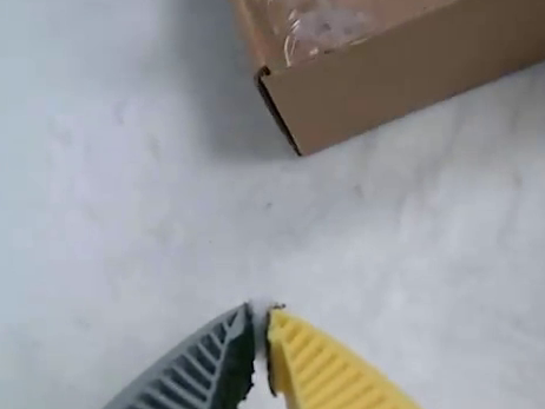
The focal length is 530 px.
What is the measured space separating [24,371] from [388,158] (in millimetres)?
174

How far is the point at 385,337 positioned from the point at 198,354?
0.297 ft

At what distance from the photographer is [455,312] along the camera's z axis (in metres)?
0.18

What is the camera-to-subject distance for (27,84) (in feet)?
1.01

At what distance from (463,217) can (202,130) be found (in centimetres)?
12.5

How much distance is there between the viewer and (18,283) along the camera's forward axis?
24.6 centimetres

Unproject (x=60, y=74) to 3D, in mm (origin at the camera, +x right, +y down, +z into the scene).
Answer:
(-116, -71, 302)

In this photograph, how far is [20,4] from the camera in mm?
343

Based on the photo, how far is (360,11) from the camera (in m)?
0.24

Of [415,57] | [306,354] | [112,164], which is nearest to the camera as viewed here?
[306,354]

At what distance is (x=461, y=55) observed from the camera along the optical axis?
185mm

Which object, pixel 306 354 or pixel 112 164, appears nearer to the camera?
pixel 306 354

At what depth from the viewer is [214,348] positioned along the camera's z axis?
4.55 inches

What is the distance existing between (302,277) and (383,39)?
8.9 cm

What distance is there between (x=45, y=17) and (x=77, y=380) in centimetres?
22.2

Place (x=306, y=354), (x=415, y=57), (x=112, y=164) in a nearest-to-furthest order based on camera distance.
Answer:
1. (x=306, y=354)
2. (x=415, y=57)
3. (x=112, y=164)

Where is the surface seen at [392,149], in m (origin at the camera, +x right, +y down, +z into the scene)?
(0.047, -0.022, 0.209)

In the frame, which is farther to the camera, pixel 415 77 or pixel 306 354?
pixel 415 77

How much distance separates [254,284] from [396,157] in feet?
0.24

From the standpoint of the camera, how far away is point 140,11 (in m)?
0.30

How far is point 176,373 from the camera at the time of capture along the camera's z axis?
105mm

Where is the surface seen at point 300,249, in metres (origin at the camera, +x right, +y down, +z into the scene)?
(0.011, 0.017, 0.206)

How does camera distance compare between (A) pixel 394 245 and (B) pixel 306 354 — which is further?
(A) pixel 394 245
